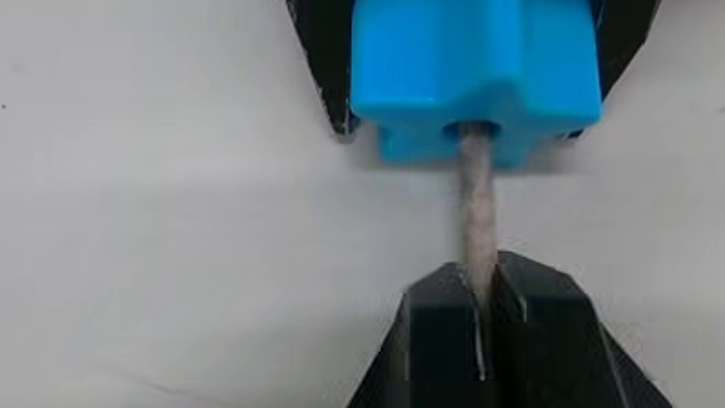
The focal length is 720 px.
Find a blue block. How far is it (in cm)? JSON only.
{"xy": [472, 11], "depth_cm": 8.4}
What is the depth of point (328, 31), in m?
0.093
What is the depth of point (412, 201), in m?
0.108
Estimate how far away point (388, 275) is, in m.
0.105
